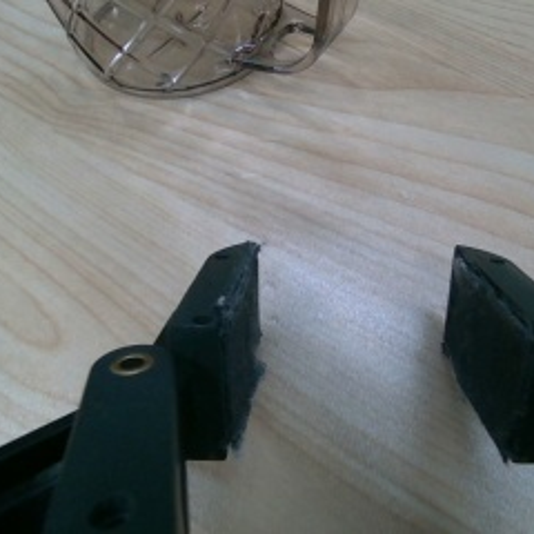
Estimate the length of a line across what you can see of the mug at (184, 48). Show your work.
True size ~ 7.4 cm
Edges: (76, 48), (323, 48)
Size in pixels = 323 - 76 = 247 px
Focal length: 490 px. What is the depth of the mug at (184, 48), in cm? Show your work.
Depth = focal length * true size / size in pixels = 490 * 7.4 / 247 = 14.7 cm
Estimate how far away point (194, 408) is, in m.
0.071
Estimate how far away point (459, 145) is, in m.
0.139
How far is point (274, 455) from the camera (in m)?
0.098
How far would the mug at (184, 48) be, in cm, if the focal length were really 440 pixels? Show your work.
Depth = focal length * true size / size in pixels = 440 * 7.4 / 247 = 13.2 cm
